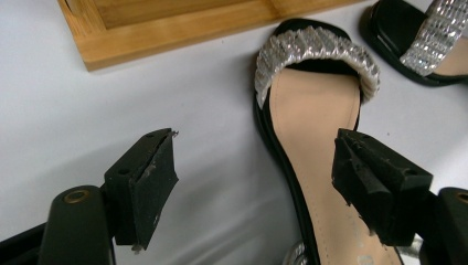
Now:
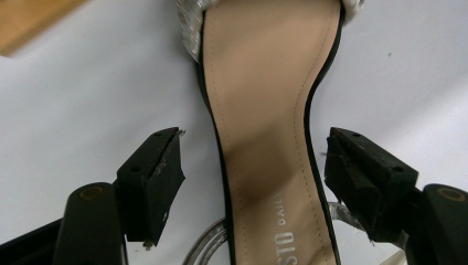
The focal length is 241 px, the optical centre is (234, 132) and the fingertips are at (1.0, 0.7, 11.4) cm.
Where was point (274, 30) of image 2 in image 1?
[318, 97]
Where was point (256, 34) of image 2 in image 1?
[307, 97]
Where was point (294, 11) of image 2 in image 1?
[329, 88]
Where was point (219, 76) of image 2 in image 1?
[282, 120]
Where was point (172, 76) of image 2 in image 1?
[233, 118]
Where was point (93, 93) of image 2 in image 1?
[158, 117]
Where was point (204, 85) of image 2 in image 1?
[271, 125]
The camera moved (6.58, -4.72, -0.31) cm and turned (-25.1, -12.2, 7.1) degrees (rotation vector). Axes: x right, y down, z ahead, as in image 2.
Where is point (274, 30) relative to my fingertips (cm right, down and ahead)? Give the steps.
In image 1: (318, 97)
Lens distortion: small
With the camera's turn undone = (318, 97) rotated by (25.1, 12.2, -7.1) degrees = (393, -59)
Disparity in x = 393 - 274 = 119 px
Pixels from centre = 393 - 234 = 159 px
Depth = (focal length × move right - pixels from centre × move ahead) / disparity = (241 × 6.58 - 159 × (-0.31)) / 119 = (1585.78 - (-49.29)) / 119 = 1635.07 / 119 = 13.7 cm
Right of the camera = (x - centre x) × depth / focal length = (274 - 234) × 13.7 / 241 = 2.3 cm
Down from the camera = (y - centre y) × depth / focal length = (30 - 132) × 13.7 / 241 = -5.8 cm
From the fingertips = (right, down, depth) - fingertips = (2.3, -5.8, 13.7) - (1.0, 0.7, 11.4) = (1.3, -6.5, 2.3) cm
Between the fingers? no
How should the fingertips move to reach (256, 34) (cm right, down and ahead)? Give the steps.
In image 1: (307, 97)
Lens distortion: small
With the camera's turn undone = (307, 97) rotated by (25.1, 12.2, -7.1) degrees = (377, -55)
Disparity in x = 377 - 256 = 121 px
Pixels from centre = 377 - 234 = 143 px
Depth = (focal length × move right - pixels from centre × move ahead) / disparity = (241 × 6.58 - 143 × (-0.31)) / 121 = (1585.78 - (-44.33)) / 121 = 1630.11 / 121 = 13.5 cm
Right of the camera = (x - centre x) × depth / focal length = (256 - 234) × 13.5 / 241 = 1.2 cm
Down from the camera = (y - centre y) × depth / focal length = (34 - 132) × 13.5 / 241 = -5.5 cm
From the fingertips = (right, down, depth) - fingertips = (1.2, -5.5, 13.5) - (1.0, 0.7, 11.4) = (0.2, -6.2, 2.1) cm
Between the fingers? no
